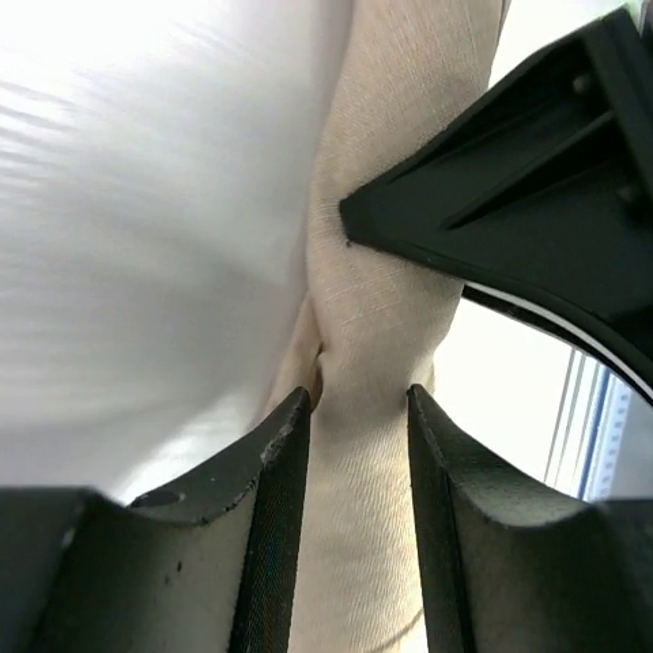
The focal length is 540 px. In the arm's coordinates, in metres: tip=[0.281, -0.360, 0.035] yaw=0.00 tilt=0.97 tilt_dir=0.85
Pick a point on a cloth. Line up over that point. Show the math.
Cloth: pixel (373, 327)
Going straight down, the gripper lands at: (353, 395)
Gap right in the image ≈ 0.004 m
Gap up in the image ≈ 0.019 m
Image right, in the arm's axes = (cos(yaw), sin(yaw)) = (cos(0.00), sin(0.00)) = (1.000, 0.000)
Image up, in the arm's axes = (-sin(yaw), cos(yaw)) = (0.000, 1.000)
Move = gap right × image right + gap up × image up = 0.004 × (1.000, 0.000) + 0.019 × (0.000, 1.000) = (0.004, 0.019) m
Target = tip + move = (0.281, -0.360) + (0.004, 0.019) = (0.285, -0.341) m
Length of the move = √(0.004² + 0.019²) = 0.019 m
Lined up to begin with (within 0.02 m)? 0.019 < 0.02, so yes
